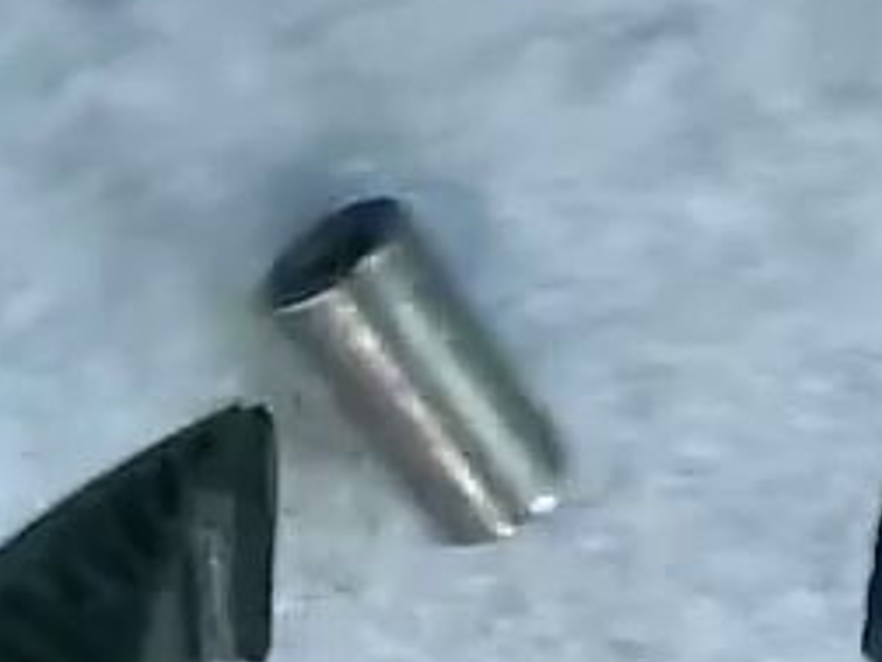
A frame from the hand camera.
> what length is the small grey sleeve located at [414, 369]
4 centimetres.
> Tell me the width of the small grey sleeve located at [414, 369] in the real world.
2 centimetres.
